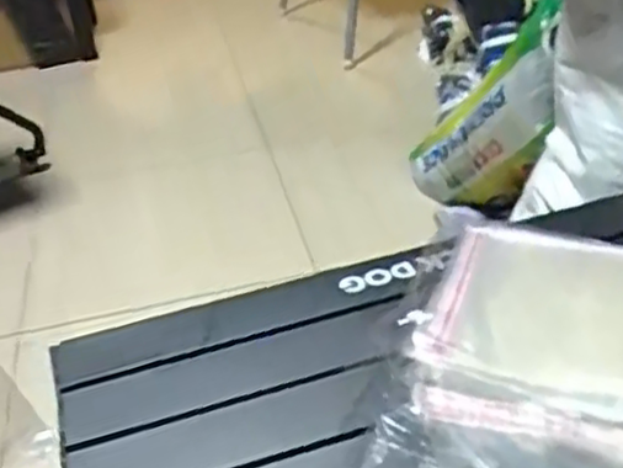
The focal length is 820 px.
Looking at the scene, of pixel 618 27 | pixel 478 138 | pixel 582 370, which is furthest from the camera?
pixel 478 138

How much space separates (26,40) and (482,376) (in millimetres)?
2373

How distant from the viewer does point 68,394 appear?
569mm

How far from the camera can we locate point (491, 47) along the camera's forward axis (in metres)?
1.878

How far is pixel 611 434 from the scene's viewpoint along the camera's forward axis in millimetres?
491

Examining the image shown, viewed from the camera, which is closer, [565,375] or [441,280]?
[565,375]

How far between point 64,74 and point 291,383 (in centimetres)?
212.5

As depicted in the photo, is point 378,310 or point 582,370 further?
point 378,310

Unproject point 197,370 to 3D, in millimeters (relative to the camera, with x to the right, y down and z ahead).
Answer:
(-82, 97, 590)

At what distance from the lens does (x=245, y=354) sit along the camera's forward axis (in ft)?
1.973

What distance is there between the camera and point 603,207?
71.2 cm

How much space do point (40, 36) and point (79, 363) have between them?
7.272 ft

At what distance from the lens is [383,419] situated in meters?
0.519

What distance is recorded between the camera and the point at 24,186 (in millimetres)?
1833

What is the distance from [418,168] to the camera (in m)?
1.574

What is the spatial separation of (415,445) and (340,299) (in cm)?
15.9

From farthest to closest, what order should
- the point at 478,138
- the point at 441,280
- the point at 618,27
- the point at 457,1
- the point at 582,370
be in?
the point at 457,1
the point at 478,138
the point at 618,27
the point at 441,280
the point at 582,370

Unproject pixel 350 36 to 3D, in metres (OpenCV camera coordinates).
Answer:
(0.112, -0.569, 2.354)

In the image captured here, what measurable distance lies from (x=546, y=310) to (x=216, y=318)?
0.796ft

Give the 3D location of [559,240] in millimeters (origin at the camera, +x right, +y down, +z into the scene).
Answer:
(196, 5, 649)

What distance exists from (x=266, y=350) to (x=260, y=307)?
0.046m

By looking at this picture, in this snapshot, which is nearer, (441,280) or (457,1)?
(441,280)

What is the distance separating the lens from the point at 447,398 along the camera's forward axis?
532 mm
